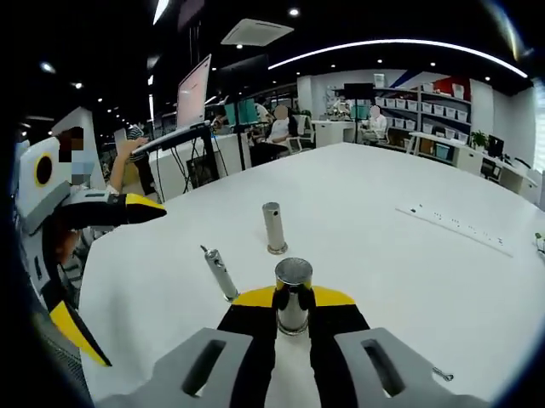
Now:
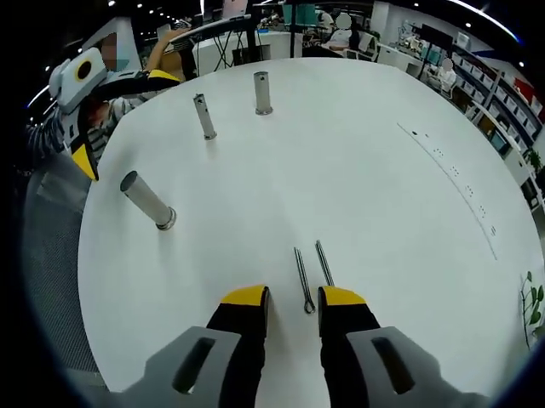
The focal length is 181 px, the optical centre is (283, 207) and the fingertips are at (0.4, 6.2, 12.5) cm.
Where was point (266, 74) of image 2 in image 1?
[278, 208]
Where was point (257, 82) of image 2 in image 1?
[269, 217]
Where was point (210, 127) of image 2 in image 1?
[232, 288]
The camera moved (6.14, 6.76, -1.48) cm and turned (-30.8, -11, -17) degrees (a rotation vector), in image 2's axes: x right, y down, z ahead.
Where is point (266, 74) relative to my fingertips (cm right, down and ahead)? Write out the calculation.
Same point in image 1: (278, 208)
Lens distortion: noticeable, but triangulation still works here
With the camera's turn undone = (278, 208) rotated by (30.8, 11, 17) degrees = (332, 105)
Parallax in x = 332 - 266 = 66 px
Pixels from centre = 332 - 283 = 49 px
Depth = (focal length * move right - pixels from centre * move ahead) / parallax = (181 * 6.14 - 49 * (-1.48)) / 66 = (1111.34 - (-72.52)) / 66 = 1183.86 / 66 = 17.9 cm
Right of the camera: about -2.1 cm
Down from the camera: about -16.6 cm
Offset = (right, down, depth) - fingertips = (-2.1, -16.6, 17.9) - (0.4, 6.2, 12.5) = (-2.5, -22.8, 5.4) cm
Between the fingers? no
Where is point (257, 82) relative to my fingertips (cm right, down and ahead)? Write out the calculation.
Same point in image 1: (269, 217)
Lens distortion: too large to triangulate
Depth: about 19.6 cm
Right of the camera: about -3.4 cm
Down from the camera: about -16.6 cm
Offset = (right, down, depth) - fingertips = (-3.4, -16.6, 19.6) - (0.4, 6.2, 12.5) = (-3.8, -22.8, 7.1) cm
Between the fingers? no
